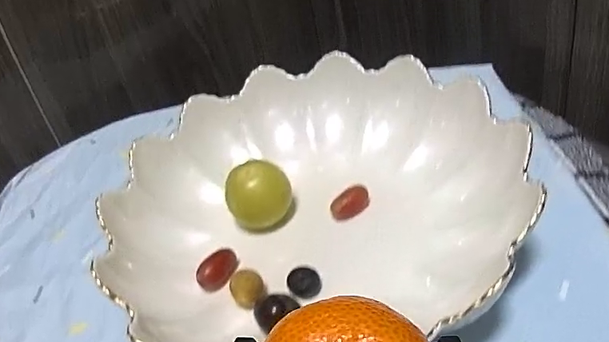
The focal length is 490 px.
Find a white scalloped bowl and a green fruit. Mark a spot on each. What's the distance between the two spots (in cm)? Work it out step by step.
White scalloped bowl: pixel (455, 201), depth ≈ 33.3 cm
Green fruit: pixel (260, 194), depth ≈ 33.0 cm
Gap across the image ≈ 13.3 cm
Depth gap = 33.3 - 33.0 = 0.3 cm
Total distance = sqrt(gap across the image^2 + depth gap^2) = sqrt(13.3^2 + 0.3^2) = 13.3 cm
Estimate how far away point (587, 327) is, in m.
0.261
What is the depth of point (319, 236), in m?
0.341
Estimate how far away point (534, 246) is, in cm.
30.9
